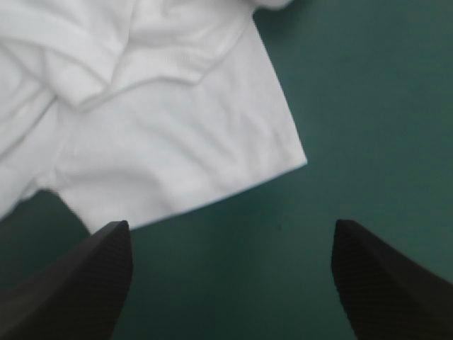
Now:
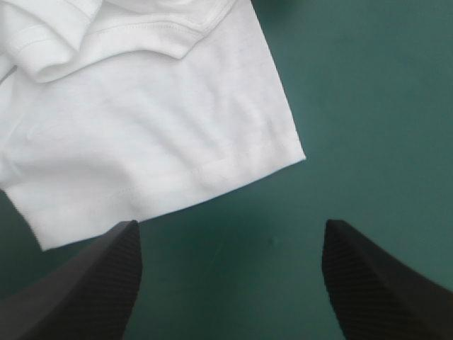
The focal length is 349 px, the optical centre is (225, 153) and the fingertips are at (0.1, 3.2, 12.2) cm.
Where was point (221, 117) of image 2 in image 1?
[234, 130]
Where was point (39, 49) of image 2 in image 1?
[77, 84]
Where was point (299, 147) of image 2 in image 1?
[302, 153]
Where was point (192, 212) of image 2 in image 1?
[212, 207]
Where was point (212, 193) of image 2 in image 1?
[229, 192]
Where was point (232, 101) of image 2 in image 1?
[243, 116]
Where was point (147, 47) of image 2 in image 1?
[167, 75]
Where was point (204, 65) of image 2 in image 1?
[217, 87]
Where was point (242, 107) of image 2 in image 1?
[252, 121]
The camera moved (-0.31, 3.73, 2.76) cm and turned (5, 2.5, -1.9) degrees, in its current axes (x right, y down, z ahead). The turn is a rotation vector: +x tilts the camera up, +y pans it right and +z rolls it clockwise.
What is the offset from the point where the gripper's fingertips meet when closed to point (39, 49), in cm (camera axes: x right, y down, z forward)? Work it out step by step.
Match in image 1: (77, 84)
Lens distortion: small
With the camera's turn undone = (77, 84) rotated by (-5, -2.5, 1.9) degrees = (63, 109)
Parallax in y = 109 − 49 = 60 px
Pixels from centre = 109 − 153 = -44 px
Depth = (focal length × move down − pixels from centre × move ahead) / parallax = (349 × 3.73 − (-44) × 2.76) / 60 = (1301.77 − (-121.44)) / 60 = 1423.21 / 60 = 23.7 cm
Right of the camera ≈ -12.5 cm
Down from the camera ≈ -6.9 cm
From the fingertips = (right, down, depth) − fingertips = (-12.5, -6.9, 23.7) − (0.1, 3.2, 12.2) = (-12.6, -10.1, 11.5) cm
Is that point where the fingertips would close? no
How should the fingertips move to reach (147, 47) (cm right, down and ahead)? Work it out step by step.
Match in image 1: (167, 75)
Lens distortion: small
With the camera's turn undone = (167, 75) rotated by (-5, -2.5, 1.9) degrees = (154, 104)
Parallax in y = 104 − 47 = 57 px
Pixels from centre = 104 − 153 = -49 px
Depth = (focal length × move down − pixels from centre × move ahead) / parallax = (349 × 3.73 − (-49) × 2.76) / 57 = (1301.77 − (-135.24)) / 57 = 1437.01 / 57 = 25.2 cm
Right of the camera = (x − centre x) × depth / focal length = (147 − 225) × 25.2 / 349 = -5.6 cm
Down from the camera = (y − centre y) × depth / focal length = (47 − 153) × 25.2 / 349 = -7.7 cm
From the fingertips = (right, down, depth) − fingertips = (-5.6, -7.7, 25.2) − (0.1, 3.2, 12.2) = (-5.7, -10.9, 13.0) cm
Is that point where the fingertips would close? no
